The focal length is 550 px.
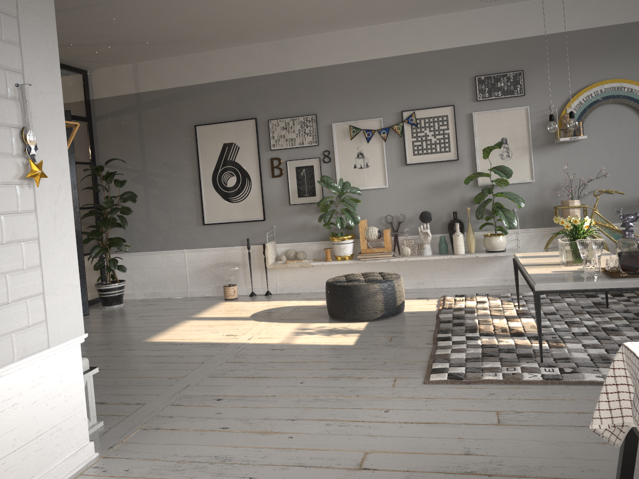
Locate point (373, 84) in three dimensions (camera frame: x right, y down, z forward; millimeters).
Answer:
(608, -1761, 6182)

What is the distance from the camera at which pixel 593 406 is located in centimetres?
282

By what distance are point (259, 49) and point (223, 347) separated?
3.70 metres

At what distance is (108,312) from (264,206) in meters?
2.16

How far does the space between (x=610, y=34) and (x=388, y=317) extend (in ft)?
12.1

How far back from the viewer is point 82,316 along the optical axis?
8.75ft

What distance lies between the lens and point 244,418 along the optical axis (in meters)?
3.04

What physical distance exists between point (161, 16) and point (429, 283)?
396 cm

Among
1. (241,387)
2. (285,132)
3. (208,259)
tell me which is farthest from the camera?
(208,259)

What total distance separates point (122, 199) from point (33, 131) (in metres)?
4.15

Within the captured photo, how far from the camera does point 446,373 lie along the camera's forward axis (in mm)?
3390

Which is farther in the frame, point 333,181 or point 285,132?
point 285,132

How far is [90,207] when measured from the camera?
7.05m

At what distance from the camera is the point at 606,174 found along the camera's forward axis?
545 centimetres

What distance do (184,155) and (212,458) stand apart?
4.85 meters

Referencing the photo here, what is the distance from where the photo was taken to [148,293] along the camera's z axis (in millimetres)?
7160

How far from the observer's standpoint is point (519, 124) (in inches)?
229

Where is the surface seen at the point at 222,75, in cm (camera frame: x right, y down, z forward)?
(-119, -199, 662)

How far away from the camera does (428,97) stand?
605cm

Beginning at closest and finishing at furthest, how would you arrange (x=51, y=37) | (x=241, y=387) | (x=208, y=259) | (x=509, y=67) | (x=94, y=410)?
1. (x=51, y=37)
2. (x=94, y=410)
3. (x=241, y=387)
4. (x=509, y=67)
5. (x=208, y=259)

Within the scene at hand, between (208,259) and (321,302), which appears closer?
(321,302)

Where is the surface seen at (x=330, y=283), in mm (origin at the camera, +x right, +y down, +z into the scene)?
(100, 403, 5092)
